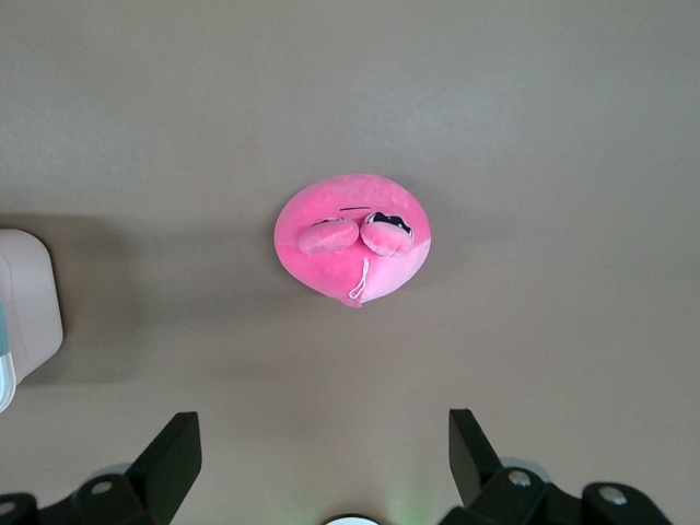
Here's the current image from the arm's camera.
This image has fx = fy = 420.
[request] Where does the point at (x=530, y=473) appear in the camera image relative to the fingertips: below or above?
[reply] Below.
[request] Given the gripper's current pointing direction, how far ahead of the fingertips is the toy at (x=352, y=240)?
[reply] 26.4cm.
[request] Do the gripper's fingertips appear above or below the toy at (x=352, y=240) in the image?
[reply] Below.
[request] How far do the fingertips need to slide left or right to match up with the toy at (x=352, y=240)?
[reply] Right by 1.3cm.
